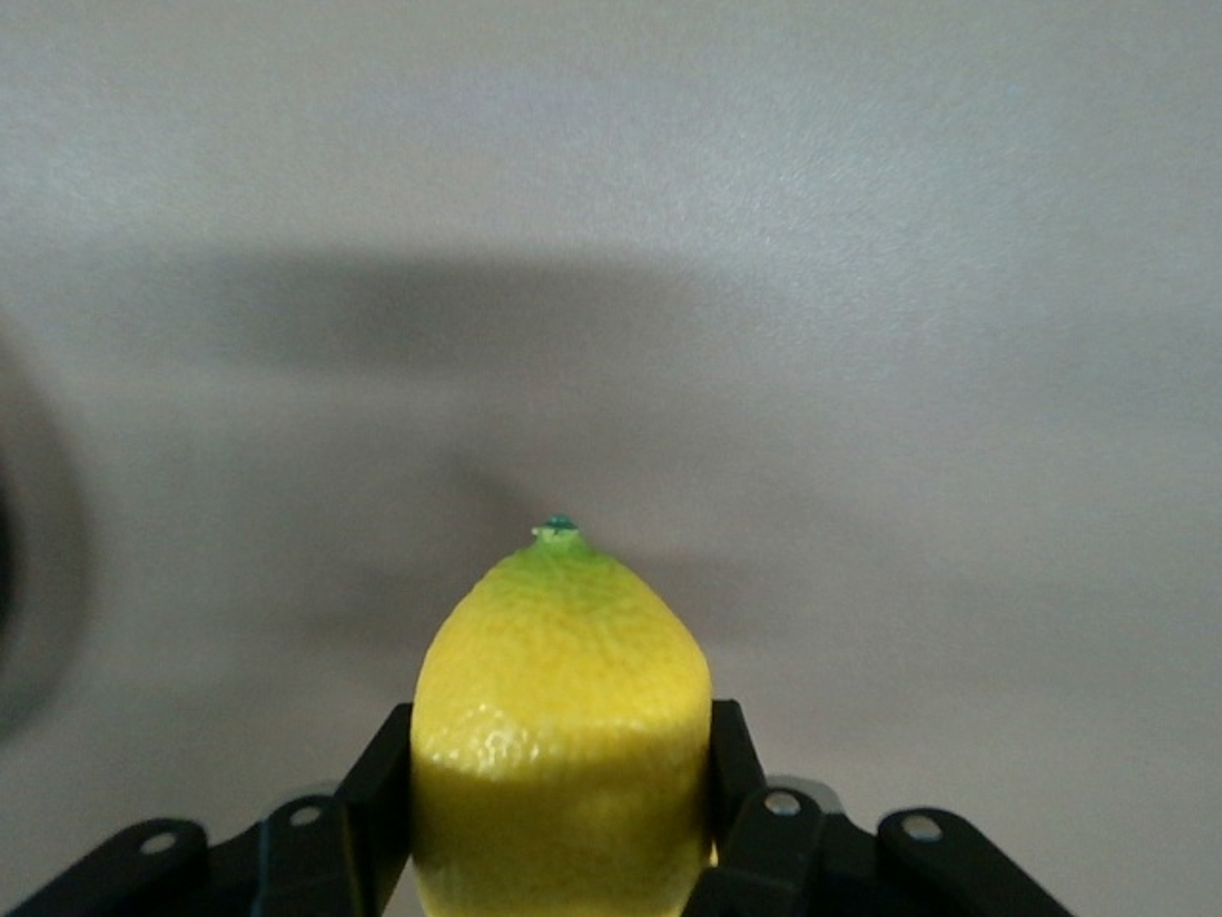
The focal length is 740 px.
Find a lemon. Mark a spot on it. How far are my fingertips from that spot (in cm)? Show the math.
Where the fingertips would meet: at (566, 730), depth ≈ 16.4 cm
Lemon: at (566, 686), depth ≈ 11.5 cm
Ahead = object depth - fingertip depth = 11.5 - 16.4 = -4.9 cm
Right of the fingertips ≈ 0.3 cm
Down from the fingertips ≈ -2.5 cm
Total distance = √(ahead² + right² + down²) = √((-4.9)² + 0.3² + (-2.5)²) = 5.5 cm
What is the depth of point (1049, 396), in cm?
21.0
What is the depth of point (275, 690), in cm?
24.1
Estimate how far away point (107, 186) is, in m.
0.20
